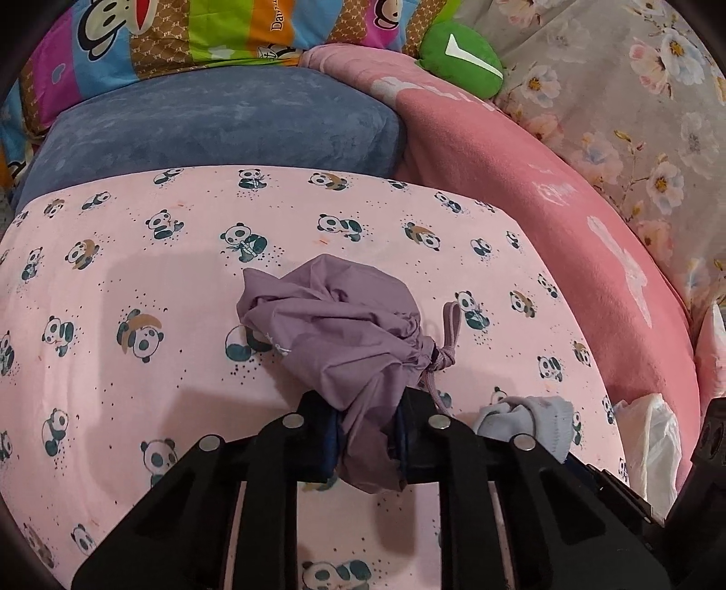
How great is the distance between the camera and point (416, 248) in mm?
225

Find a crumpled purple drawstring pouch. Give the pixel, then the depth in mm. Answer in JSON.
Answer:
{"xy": [344, 336], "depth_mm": 98}

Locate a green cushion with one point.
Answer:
(458, 59)

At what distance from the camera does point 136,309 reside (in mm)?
122

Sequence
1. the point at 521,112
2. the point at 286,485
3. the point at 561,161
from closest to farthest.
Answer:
the point at 286,485 < the point at 561,161 < the point at 521,112

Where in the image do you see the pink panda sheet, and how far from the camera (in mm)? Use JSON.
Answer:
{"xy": [136, 253], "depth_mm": 139}

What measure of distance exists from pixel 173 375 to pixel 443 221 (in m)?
0.260

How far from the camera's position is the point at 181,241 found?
15.7 cm

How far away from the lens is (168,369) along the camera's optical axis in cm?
11.4

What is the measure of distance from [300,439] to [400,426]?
3.1cm

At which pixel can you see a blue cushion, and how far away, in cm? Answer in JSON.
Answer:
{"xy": [204, 122], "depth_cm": 26.8}

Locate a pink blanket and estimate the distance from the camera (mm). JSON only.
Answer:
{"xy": [544, 204], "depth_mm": 343}

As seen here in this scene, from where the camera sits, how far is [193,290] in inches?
5.60

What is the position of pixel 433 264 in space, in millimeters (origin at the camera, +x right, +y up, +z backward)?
(52, 27, -221)

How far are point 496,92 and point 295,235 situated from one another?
1107 mm

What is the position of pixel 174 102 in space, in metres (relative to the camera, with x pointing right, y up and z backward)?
(-0.312, 0.312, -0.282)

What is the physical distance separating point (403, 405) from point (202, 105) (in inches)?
18.69

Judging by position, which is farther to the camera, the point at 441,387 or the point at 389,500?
the point at 441,387

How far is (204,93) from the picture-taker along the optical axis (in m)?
0.327

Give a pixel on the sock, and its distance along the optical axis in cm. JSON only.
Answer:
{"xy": [530, 420], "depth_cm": 11.4}

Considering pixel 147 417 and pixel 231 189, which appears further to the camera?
pixel 231 189

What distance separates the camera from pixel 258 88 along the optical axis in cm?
38.9

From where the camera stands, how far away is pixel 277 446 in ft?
0.219
